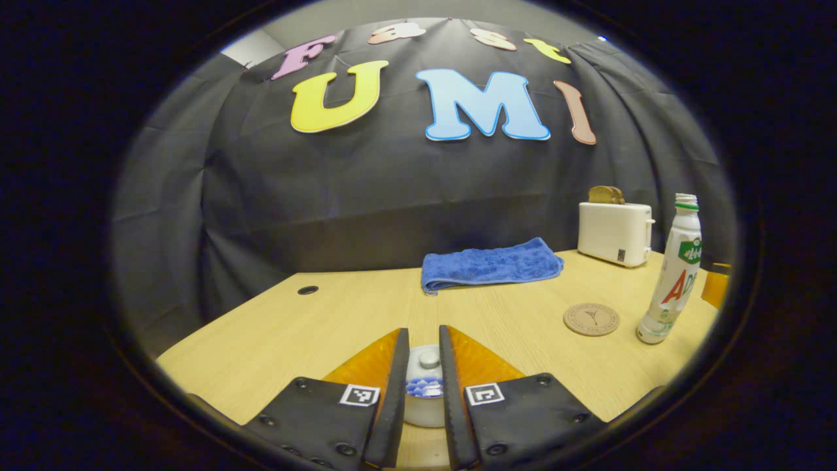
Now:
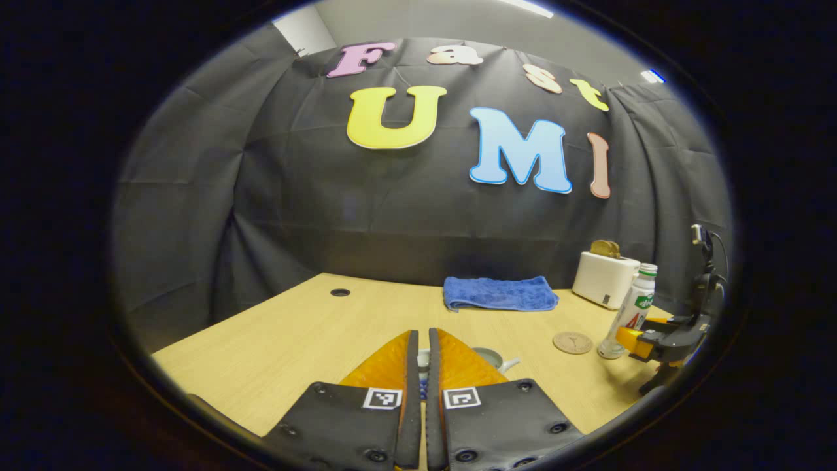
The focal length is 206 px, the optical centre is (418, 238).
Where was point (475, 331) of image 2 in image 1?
[457, 315]
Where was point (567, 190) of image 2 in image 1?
[546, 136]
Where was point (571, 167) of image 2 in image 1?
[544, 113]
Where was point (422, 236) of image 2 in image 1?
[386, 213]
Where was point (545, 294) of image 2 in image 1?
[545, 258]
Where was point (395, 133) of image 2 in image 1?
[339, 111]
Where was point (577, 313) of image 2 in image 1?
[590, 277]
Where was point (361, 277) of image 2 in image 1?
[335, 270]
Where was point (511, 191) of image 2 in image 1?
[478, 145]
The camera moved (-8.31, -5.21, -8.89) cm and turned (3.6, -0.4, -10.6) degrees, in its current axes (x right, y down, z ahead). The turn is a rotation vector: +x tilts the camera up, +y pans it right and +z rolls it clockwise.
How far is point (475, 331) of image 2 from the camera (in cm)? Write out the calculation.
Same point in image 1: (457, 315)
Lens distortion: too large to triangulate
Depth ≈ 39.1 cm
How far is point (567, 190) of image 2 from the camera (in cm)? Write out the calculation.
Same point in image 1: (546, 136)
Lens distortion: too large to triangulate
Depth ≈ 58.4 cm
